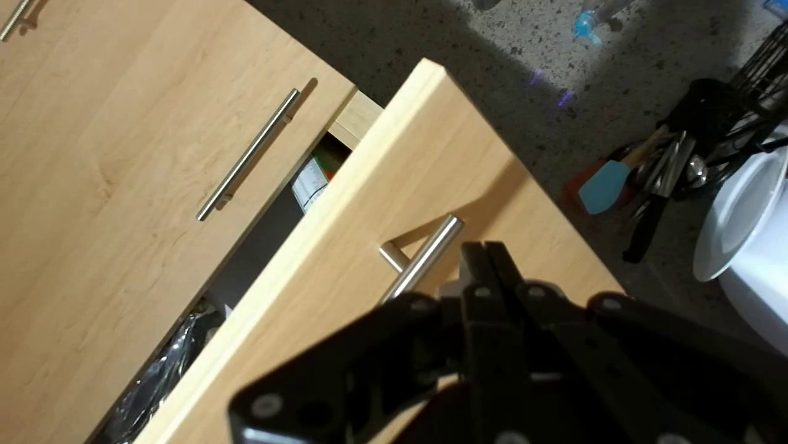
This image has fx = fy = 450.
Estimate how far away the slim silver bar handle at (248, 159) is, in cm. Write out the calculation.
Physical span ~ 20.2 cm
Edge pixels: (201, 221), (300, 93)
Apparent span = sqrt((300 - 201)**2 + (221 - 93)**2) = 162 px
Depth = focal length * physical span / apparent span = 450 * 20.2 / 162 = 56.1 cm
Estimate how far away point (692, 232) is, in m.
0.75
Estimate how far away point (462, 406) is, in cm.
8.6
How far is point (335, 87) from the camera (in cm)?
57.6
